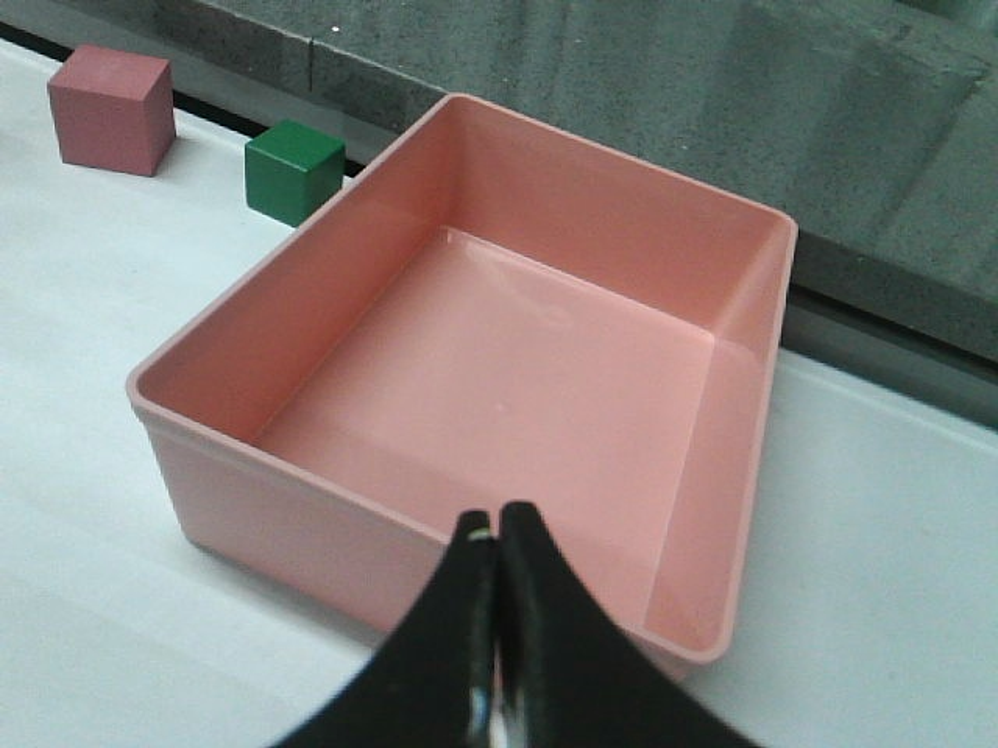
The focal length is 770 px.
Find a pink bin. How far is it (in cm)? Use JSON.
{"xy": [532, 315], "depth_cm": 52.0}
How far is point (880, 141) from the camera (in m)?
0.630
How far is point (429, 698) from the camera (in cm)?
6.7
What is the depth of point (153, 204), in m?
0.523
